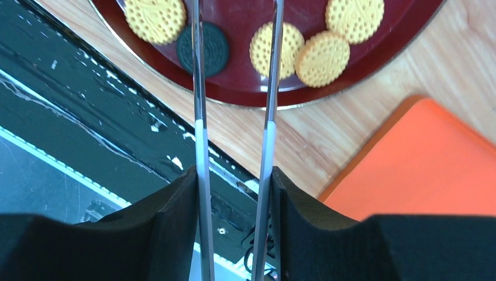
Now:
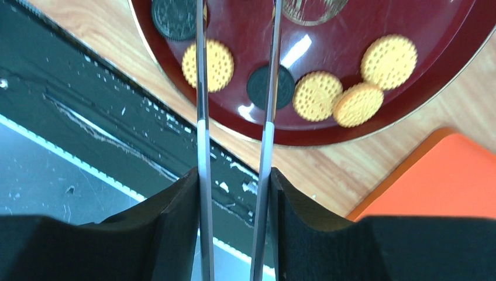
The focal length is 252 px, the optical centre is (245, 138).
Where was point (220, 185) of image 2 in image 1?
[172, 160]
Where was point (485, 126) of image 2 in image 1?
[456, 94]
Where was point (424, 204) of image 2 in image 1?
[398, 184]
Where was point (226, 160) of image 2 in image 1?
[178, 128]
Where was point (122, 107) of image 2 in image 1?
[52, 59]
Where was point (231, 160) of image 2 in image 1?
[184, 129]
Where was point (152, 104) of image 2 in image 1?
[89, 57]
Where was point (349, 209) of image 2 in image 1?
[318, 190]
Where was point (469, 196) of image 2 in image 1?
[443, 176]
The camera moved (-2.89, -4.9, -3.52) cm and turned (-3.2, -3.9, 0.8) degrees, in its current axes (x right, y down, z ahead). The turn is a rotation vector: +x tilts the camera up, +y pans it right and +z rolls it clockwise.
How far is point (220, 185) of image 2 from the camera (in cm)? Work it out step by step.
Same point in image 1: (172, 160)
Lens distortion: small
Without the rotation = (172, 160) rotated by (3.2, 3.9, -0.8) degrees = (191, 146)
Parallax in y = 146 − 185 = -39 px
Pixels from centre = 146 − 138 = 8 px
Depth = (focal length × move down − pixels from centre × move ahead) ÷ parallax = (252 × (-4.9) − 8 × (-3.52)) ÷ (-39) = (-1234.8 − (-28.16)) ÷ (-39) = -1206.64 ÷ (-39) = 30.9 cm
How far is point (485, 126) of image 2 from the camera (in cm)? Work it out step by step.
Same point in image 1: (456, 94)
Lens distortion: small
Without the rotation = (456, 94) rotated by (3.2, 3.9, -0.8) degrees = (489, 73)
Parallax in y = 73 − 126 = -53 px
Pixels from centre = 73 − 138 = -65 px
Depth = (focal length × move down − pixels from centre × move ahead) ÷ parallax = (252 × (-4.9) − (-65) × (-3.52)) ÷ (-53) = (-1234.8 − 228.8) ÷ (-53) = -1463.6 ÷ (-53) = 27.6 cm
